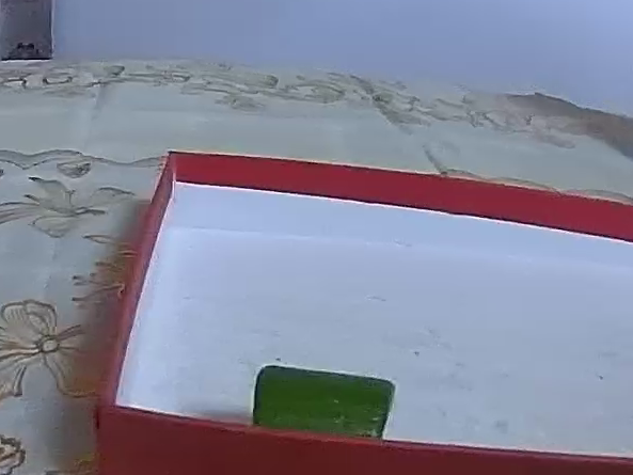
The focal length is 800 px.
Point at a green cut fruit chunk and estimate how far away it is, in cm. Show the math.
Pixel: (291, 397)
Opposite edges: (254, 394), (390, 409)
Size in the image = √((390 − 254)² + (409 − 394)²) = 137 px
True size ≈ 3.4 cm
Distance from the camera = focal length × true size / size in the image = 800 × 3.4 / 137 = 19.9 cm
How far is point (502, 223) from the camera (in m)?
0.359
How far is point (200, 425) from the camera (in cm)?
18.3
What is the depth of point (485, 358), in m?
0.286
